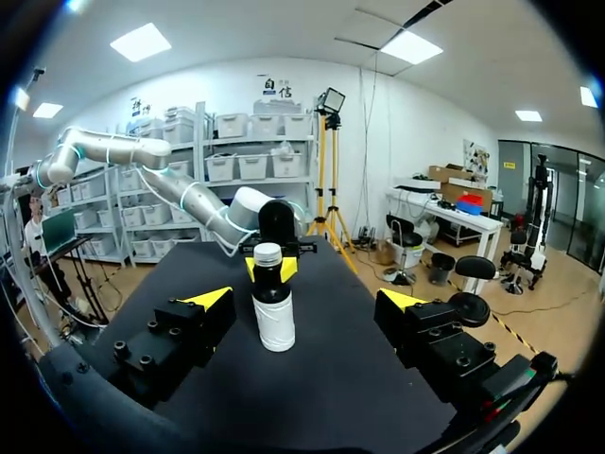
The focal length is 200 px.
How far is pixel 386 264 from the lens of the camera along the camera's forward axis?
2.15 metres

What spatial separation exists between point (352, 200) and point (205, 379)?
2545 mm

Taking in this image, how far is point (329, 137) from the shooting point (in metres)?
2.26

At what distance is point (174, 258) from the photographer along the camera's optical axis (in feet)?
2.10

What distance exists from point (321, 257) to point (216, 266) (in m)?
0.37

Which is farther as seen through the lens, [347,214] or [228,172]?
[347,214]

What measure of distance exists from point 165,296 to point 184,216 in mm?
1543

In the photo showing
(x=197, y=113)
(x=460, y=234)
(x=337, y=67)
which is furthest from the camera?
(x=460, y=234)

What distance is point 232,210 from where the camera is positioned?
506 millimetres

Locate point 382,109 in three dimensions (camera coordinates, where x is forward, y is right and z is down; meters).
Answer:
(2.301, 1.044, -1.606)

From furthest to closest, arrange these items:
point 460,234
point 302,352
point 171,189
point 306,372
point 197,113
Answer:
point 460,234
point 197,113
point 171,189
point 302,352
point 306,372

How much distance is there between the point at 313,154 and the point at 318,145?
0.12 m

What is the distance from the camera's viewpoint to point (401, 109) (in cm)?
233.9

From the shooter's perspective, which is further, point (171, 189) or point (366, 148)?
point (366, 148)

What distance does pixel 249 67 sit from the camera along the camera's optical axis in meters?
1.86

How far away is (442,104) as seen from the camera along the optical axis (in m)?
2.42

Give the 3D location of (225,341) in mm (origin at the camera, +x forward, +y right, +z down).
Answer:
(322, -163, 233)

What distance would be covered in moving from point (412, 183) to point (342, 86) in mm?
1533

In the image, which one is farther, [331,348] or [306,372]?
[331,348]

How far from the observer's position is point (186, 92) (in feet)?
5.85

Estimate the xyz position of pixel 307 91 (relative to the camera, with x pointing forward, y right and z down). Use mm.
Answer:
(2097, 3, -1668)

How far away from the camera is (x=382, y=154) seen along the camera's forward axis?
8.123 feet

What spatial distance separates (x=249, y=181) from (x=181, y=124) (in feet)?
3.09
